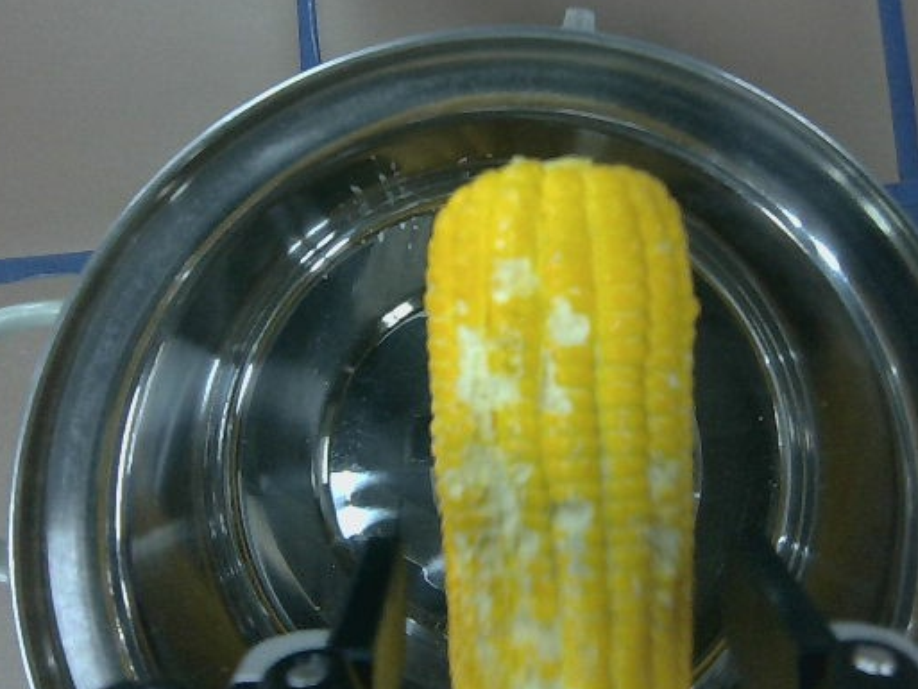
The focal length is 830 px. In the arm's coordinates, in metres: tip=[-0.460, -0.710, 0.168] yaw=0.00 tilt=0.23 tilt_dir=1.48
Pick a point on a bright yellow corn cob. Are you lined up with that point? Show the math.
Bright yellow corn cob: pixel (564, 441)
Going straight down, the gripper lands at: (561, 577)
Error right in the image ~ 0.002 m
Error up in the image ~ 0.026 m
Image right, in the arm's axes = (cos(yaw), sin(yaw)) = (cos(0.00), sin(0.00)) = (1.000, 0.000)
Image up, in the arm's axes = (-sin(yaw), cos(yaw)) = (0.000, 1.000)
Move = error right * image right + error up * image up = 0.002 * (1.000, 0.000) + 0.026 * (0.000, 1.000) = (0.002, 0.026) m
New position = tip + move = (-0.460, -0.710) + (0.002, 0.026) = (-0.458, -0.684) m
Distance to move = sqrt(0.002**2 + 0.026**2) = 0.026 m
Lined up (within 0.02 m)? 0.026 >= 0.02, so no
